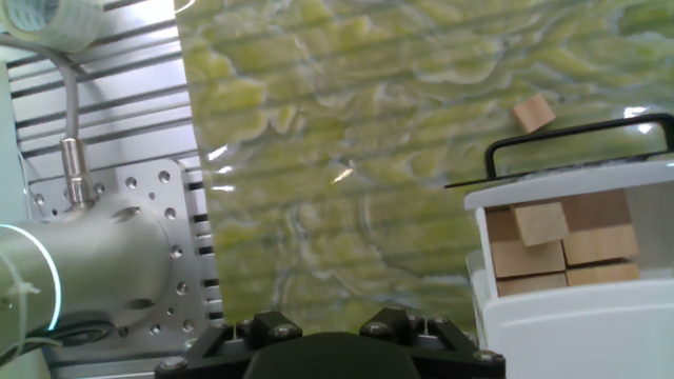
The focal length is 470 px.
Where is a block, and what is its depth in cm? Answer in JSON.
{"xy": [541, 220], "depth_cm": 32.9}
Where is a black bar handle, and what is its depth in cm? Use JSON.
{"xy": [656, 117], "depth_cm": 33.9}
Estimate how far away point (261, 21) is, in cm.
55.6
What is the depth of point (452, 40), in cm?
51.4
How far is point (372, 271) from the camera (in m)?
0.541
